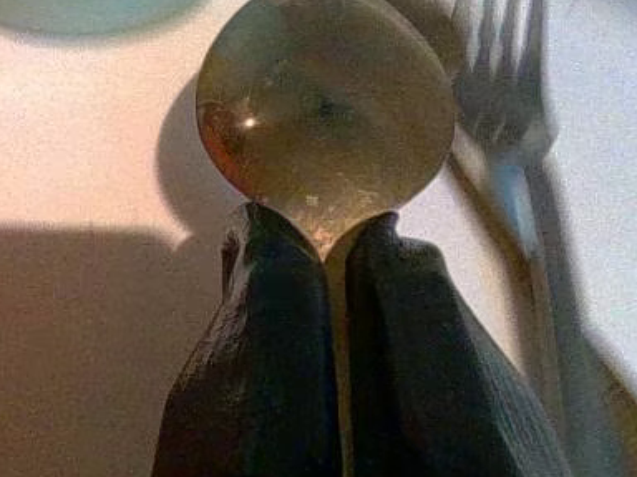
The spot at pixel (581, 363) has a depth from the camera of 12.0 centimetres.
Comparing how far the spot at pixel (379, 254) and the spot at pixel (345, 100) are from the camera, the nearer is the spot at pixel (379, 254).
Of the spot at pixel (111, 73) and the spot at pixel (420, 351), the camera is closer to the spot at pixel (420, 351).
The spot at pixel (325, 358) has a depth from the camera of 7.1 centimetres.
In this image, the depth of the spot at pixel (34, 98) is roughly 13.9 centimetres.
